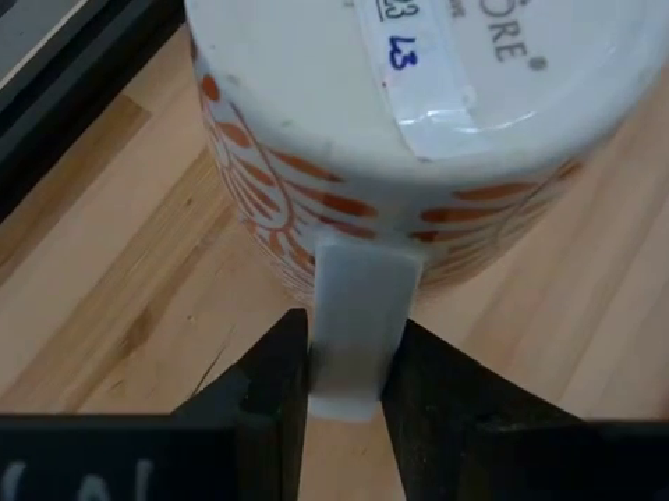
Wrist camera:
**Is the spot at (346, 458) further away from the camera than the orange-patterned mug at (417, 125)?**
yes

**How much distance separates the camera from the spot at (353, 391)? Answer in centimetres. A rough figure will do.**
about 9 cm

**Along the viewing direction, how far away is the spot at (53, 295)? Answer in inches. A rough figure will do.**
about 5 in

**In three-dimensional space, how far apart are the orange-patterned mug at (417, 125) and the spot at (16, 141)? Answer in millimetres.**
about 139 mm

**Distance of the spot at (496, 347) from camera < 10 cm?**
no

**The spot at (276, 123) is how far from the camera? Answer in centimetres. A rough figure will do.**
about 6 cm

